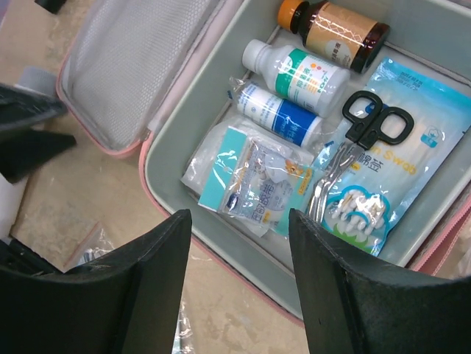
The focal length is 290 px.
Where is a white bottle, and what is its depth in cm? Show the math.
Position in the image: (293, 73)
Edges: (244, 50), (341, 96)
Apparent size = sqrt((341 - 244)^2 + (96 - 50)^2) = 107 px
True size ≈ 10.4 cm
Distance = focal length * true size / apparent size = 290 * 10.4 / 107 = 28.2 cm
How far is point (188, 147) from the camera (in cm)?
29.9
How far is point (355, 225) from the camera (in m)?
0.249
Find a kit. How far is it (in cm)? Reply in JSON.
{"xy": [203, 96], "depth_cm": 27.0}
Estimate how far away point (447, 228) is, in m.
0.193
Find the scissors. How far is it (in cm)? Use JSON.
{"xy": [365, 132], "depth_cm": 25.6}
